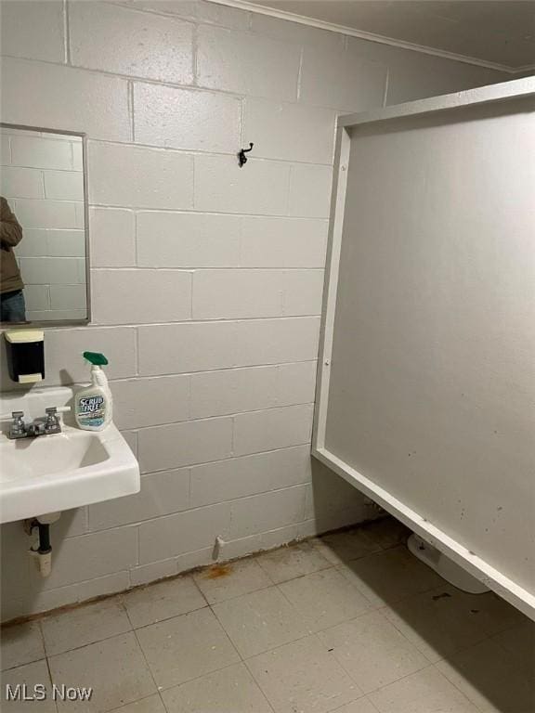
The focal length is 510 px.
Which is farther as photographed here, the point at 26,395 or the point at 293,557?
the point at 293,557

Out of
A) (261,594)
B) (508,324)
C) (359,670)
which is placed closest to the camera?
(508,324)

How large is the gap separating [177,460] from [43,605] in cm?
70

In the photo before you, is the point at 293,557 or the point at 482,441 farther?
the point at 293,557

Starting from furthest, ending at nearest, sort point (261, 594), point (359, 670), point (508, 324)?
point (261, 594)
point (359, 670)
point (508, 324)

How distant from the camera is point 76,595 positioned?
1895 millimetres

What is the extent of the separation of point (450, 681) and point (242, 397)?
47.3 inches

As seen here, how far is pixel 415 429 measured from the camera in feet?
5.68

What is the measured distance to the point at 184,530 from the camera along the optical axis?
205 centimetres

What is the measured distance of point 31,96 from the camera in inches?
56.5

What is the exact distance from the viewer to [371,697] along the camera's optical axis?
161cm

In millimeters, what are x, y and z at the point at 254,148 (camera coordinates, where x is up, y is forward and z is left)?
(734, 1779, 47)

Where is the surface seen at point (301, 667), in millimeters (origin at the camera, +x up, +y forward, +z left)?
(-1047, 1699, -114)

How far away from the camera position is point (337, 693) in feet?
5.30

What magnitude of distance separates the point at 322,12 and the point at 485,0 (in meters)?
0.50

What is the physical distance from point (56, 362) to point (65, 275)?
0.93 ft

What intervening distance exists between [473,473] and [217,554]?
45.2 inches

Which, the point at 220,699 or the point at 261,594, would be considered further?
the point at 261,594

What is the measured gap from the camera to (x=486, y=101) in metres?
1.36

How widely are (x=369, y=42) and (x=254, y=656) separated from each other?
2240mm

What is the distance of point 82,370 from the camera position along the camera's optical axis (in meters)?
1.69

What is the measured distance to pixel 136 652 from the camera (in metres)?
1.72

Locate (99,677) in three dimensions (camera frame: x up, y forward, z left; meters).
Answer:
(-1.03, 1.63, 0.54)
